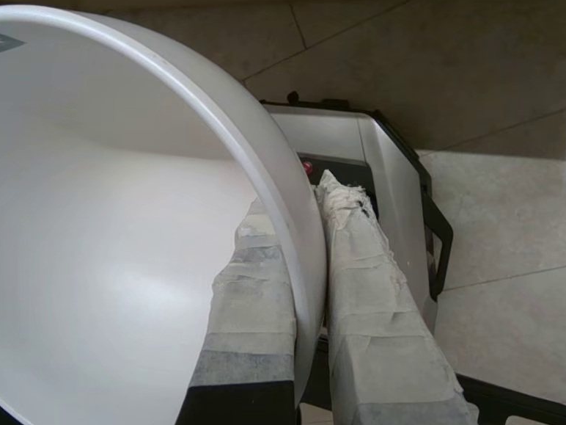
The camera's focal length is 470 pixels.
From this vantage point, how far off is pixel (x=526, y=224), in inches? about 42.9 inches
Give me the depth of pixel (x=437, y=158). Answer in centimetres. about 112.3 centimetres
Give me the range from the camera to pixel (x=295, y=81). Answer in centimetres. about 119.9 centimetres
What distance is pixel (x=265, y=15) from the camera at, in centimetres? about 117.6 centimetres
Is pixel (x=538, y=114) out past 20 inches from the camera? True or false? true
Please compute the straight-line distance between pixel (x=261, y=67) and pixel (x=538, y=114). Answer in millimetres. about 652 millimetres
